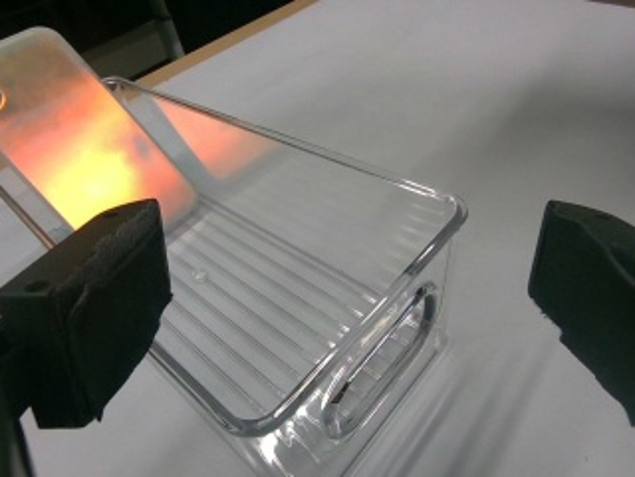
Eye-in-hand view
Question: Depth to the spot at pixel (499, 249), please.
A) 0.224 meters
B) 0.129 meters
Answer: A)

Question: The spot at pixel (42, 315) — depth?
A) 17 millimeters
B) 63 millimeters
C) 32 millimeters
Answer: B)

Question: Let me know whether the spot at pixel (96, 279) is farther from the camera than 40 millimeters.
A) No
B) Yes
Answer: B)

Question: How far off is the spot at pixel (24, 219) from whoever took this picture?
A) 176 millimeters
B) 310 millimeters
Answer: A)

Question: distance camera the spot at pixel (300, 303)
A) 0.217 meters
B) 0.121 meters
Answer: A)

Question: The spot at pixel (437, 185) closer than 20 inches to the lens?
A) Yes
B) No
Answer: A)

